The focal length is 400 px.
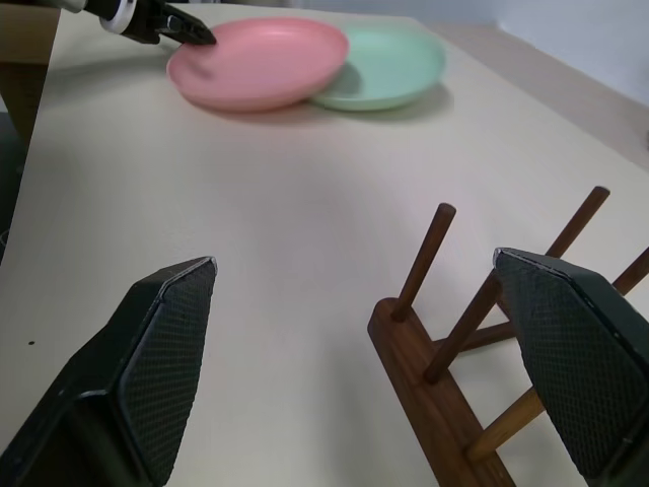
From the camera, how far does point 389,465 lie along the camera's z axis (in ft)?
0.605

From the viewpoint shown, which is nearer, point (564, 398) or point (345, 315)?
point (564, 398)

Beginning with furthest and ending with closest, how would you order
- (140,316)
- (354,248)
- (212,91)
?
1. (212,91)
2. (354,248)
3. (140,316)

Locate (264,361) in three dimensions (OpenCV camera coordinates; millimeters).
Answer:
(-29, 61, 210)

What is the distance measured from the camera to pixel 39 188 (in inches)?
11.04

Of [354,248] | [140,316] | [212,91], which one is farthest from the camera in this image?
[212,91]

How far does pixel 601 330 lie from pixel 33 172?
0.349 metres

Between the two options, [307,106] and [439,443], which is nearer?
[439,443]

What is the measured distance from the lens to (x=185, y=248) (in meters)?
0.256

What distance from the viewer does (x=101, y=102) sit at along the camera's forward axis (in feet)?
1.210

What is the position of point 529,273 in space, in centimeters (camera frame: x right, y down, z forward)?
(4.6, 0.6, 8.7)

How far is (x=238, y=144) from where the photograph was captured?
13.77 inches

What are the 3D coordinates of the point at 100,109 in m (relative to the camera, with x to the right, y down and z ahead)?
(-0.200, -0.124, 0.362)

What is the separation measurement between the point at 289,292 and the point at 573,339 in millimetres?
185

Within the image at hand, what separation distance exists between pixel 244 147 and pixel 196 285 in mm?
278

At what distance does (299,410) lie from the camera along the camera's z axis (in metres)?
0.195

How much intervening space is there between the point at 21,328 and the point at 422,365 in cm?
20.7

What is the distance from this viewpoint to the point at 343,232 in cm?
28.7

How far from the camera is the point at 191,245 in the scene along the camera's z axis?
25.9 centimetres

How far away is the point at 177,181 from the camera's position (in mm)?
303

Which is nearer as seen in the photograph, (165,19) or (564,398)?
(564,398)

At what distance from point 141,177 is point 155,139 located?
54mm

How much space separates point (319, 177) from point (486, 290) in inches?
8.03
